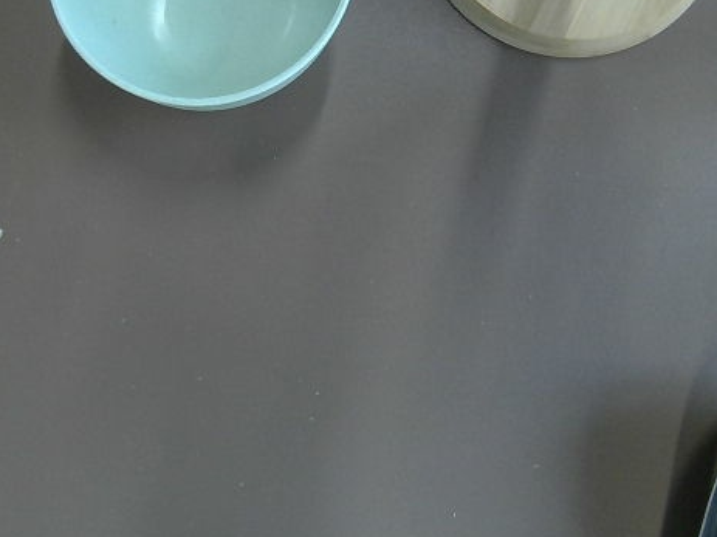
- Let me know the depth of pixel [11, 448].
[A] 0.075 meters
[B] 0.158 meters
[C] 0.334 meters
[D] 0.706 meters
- [C] 0.334 meters
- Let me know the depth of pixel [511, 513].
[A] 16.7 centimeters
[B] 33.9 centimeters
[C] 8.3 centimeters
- [B] 33.9 centimeters
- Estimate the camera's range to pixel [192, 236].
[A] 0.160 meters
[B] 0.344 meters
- [B] 0.344 meters
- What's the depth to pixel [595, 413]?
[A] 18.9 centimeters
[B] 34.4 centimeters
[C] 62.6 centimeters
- [B] 34.4 centimeters
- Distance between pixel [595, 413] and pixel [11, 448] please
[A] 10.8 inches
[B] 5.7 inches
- [A] 10.8 inches
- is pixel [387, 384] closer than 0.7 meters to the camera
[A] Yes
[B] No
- [A] Yes
